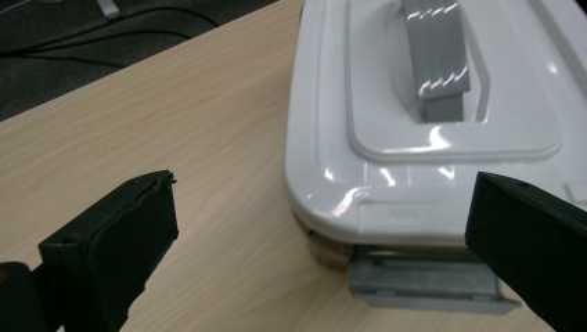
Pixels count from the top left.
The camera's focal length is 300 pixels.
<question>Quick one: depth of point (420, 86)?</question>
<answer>19.7 cm</answer>
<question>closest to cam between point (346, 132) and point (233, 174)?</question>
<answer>point (346, 132)</answer>
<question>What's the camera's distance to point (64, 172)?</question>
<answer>31.8 cm</answer>
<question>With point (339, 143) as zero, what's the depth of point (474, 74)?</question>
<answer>3.2 cm</answer>
